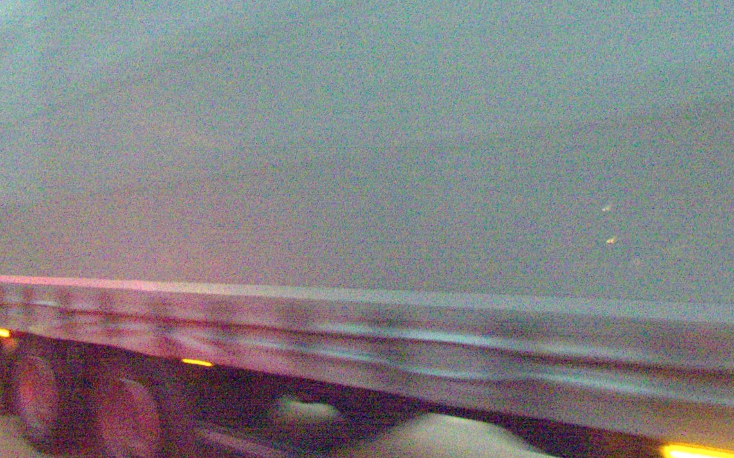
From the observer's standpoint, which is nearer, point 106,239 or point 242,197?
point 242,197

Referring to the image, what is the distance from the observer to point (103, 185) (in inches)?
149

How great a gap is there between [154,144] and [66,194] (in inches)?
44.9

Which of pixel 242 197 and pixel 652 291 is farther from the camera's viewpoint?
pixel 242 197

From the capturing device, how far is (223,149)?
309cm

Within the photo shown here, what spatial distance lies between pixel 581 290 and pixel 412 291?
61 centimetres

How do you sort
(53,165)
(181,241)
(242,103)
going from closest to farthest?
(242,103) < (181,241) < (53,165)

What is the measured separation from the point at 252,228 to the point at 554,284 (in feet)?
4.96

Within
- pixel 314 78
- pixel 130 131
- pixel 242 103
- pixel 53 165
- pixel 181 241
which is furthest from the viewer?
pixel 53 165

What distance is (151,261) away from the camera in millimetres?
3378

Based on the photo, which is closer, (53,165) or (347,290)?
(347,290)

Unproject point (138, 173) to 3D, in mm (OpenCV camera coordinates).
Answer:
(-1247, -294, 3477)

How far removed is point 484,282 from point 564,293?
0.87 ft

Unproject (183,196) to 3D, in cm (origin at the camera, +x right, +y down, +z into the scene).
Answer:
(-96, -17, 336)

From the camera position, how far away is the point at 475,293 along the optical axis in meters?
2.06

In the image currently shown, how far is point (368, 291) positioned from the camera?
2399 mm

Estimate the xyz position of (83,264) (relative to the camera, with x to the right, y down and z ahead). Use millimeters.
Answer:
(-1766, 217, 3963)

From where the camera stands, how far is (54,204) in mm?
4255

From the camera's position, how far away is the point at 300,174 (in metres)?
2.77

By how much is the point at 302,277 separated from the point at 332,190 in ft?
1.22

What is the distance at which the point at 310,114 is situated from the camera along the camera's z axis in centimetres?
271

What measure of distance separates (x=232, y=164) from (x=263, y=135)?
0.25 metres

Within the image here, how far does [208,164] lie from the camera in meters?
3.12
